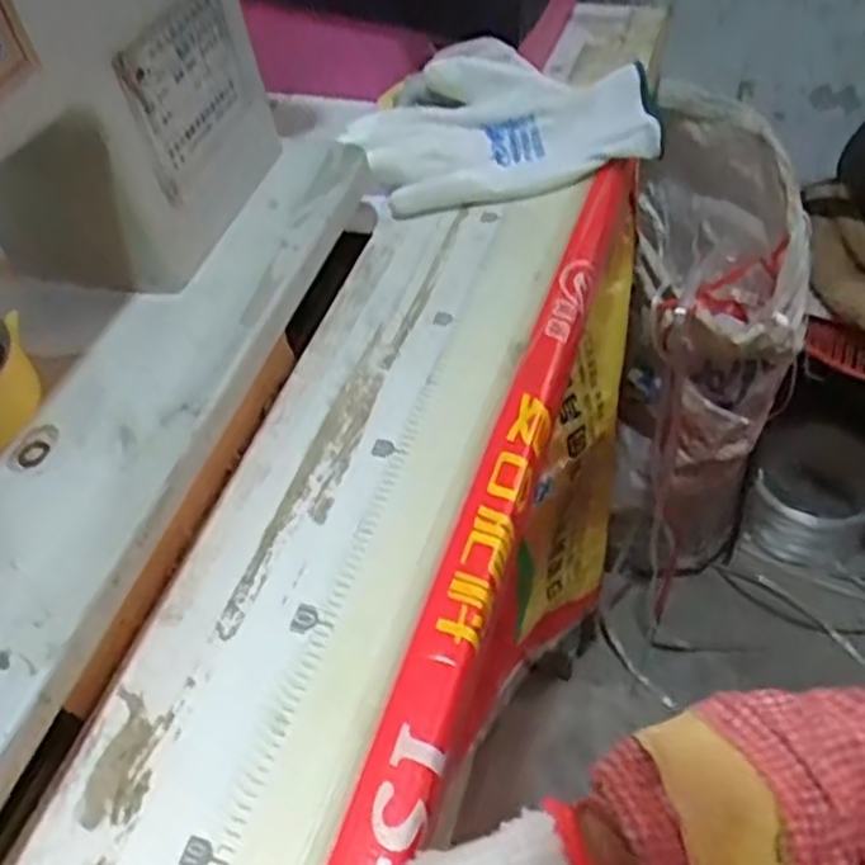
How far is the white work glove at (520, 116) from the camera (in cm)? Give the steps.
Opposite edges: (340, 141), (643, 72)
Physical span ≈ 20.9 cm
Span in pixels = √((643 − 340)² + (141 − 72)²) = 311 px
Focal length ≈ 860 px
Depth = focal length × physical span ÷ span in pixels = 860 × 20.9 ÷ 311 = 57.8 cm
